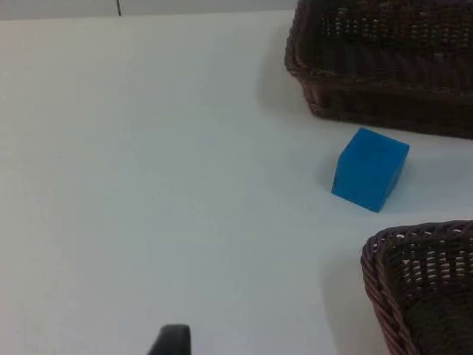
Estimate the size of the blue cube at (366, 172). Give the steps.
Physical size ≈ 6.7 cm
Opposite edges: (354, 202), (382, 135)
Size in the image = √((382 - 354)² + (202 - 135)²) = 73 px
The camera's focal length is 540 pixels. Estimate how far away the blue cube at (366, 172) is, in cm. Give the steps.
Distance = focal length · physical size / size in the image = 540 · 6.7 / 73 = 49.6 cm
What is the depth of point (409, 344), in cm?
36.3
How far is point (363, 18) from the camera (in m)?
0.654
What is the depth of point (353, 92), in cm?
54.3
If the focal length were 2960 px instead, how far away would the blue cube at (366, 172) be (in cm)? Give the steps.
Distance = focal length · physical size / size in the image = 2960 · 6.7 / 73 = 271.7 cm
